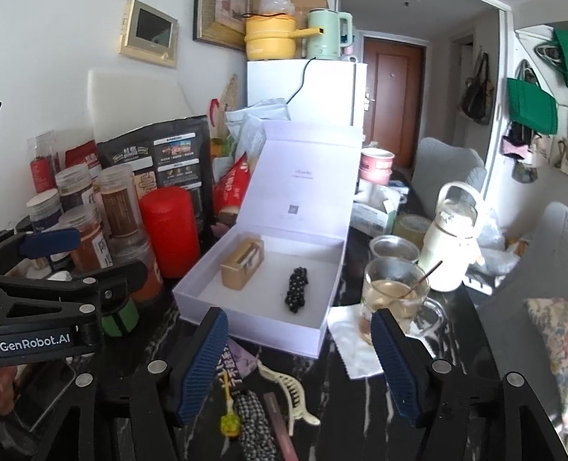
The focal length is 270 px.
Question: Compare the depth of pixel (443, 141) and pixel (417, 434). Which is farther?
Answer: Pixel (443, 141) is further.

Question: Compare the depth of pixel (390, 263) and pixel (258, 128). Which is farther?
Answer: Pixel (258, 128) is further.

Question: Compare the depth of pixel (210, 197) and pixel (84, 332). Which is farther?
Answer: Pixel (210, 197) is further.

